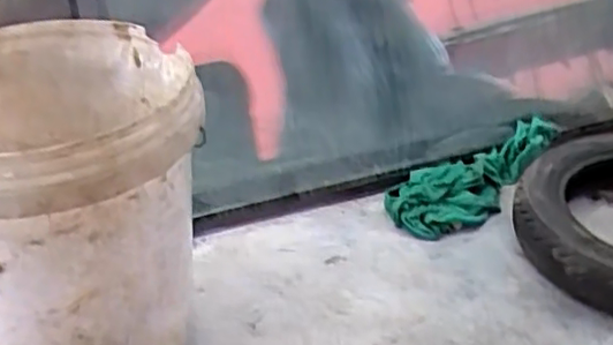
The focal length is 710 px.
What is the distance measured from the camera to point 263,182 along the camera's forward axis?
1093 mm

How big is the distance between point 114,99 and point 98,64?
0.045 m

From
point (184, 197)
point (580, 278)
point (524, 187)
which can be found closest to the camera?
point (184, 197)

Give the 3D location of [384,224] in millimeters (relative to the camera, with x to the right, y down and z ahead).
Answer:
(112, 76, 1045)

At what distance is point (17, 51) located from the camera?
0.804 metres

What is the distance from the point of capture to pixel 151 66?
796 mm

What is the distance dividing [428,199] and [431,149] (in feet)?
0.525

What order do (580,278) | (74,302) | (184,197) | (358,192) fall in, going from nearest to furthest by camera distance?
(74,302), (184,197), (580,278), (358,192)

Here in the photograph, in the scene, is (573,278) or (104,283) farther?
(573,278)

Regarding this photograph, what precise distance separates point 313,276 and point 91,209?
433 mm

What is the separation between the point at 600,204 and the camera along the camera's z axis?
107.9cm

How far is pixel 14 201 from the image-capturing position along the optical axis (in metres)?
0.548

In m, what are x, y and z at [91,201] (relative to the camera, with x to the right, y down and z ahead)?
(-0.177, 0.024, 0.574)

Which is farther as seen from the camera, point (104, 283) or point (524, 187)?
point (524, 187)

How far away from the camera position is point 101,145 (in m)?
0.562

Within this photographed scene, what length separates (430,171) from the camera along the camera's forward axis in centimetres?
107.5

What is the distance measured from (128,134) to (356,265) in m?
0.479

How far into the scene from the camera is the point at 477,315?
90.6cm

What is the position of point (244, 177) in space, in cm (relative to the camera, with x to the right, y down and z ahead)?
(-9.6, 0.7, 109.7)

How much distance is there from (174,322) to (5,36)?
37.3cm

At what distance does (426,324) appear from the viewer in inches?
35.35

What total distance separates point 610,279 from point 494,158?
1.051 feet

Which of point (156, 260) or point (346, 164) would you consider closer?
point (156, 260)
